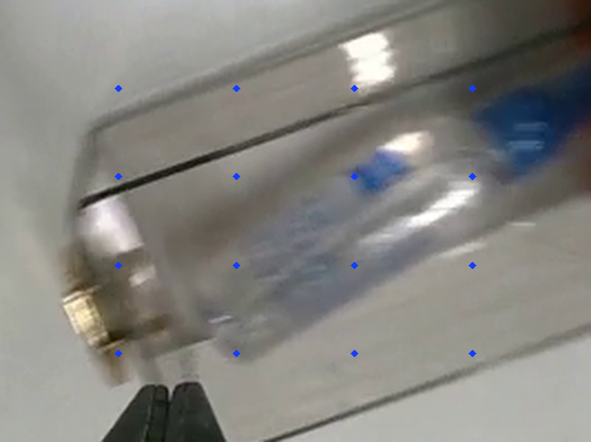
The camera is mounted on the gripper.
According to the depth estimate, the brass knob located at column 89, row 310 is 0.257 m from the camera.
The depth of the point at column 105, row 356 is 0.265 m.
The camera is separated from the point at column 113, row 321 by 0.265 m.
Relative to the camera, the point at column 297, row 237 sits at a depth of 0.268 m.
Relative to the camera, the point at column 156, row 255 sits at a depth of 0.261 m.
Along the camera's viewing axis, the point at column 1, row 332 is 0.259 m out.
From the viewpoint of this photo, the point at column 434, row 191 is 0.272 m away.
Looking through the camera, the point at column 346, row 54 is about 0.251 m away.
